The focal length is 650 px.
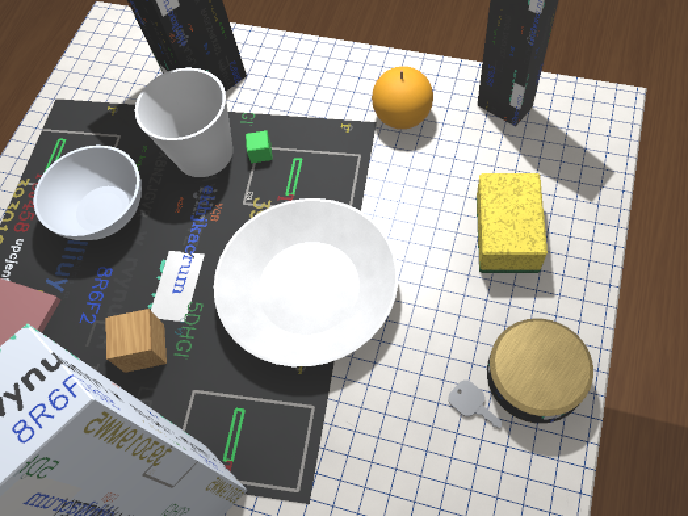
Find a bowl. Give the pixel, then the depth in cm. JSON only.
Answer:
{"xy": [88, 193], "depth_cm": 70.1}

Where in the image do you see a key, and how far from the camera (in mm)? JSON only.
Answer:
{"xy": [472, 402], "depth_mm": 561}

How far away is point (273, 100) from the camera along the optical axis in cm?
74.2

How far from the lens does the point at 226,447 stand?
1.864 ft

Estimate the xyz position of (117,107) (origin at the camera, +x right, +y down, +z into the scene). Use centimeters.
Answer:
(-25.9, -17.2, 75.9)

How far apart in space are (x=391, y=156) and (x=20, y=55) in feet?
5.214

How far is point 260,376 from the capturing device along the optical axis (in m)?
0.594

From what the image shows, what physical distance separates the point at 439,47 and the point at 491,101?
112.4 centimetres

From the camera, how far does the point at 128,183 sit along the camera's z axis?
0.693 m

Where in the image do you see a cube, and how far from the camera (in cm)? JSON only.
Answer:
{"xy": [259, 146], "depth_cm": 68.5}

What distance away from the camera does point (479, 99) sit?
2.293 feet

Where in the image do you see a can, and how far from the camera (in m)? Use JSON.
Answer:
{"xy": [540, 370], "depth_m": 0.536}

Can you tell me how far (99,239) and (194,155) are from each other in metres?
0.134

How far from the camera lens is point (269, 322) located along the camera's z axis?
2.010ft

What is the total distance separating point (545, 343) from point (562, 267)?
0.328 feet

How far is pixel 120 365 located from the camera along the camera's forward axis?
0.593 metres

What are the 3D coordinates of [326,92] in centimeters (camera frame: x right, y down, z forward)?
(-2.0, -18.5, 74.0)

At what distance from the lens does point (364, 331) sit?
22.95 inches
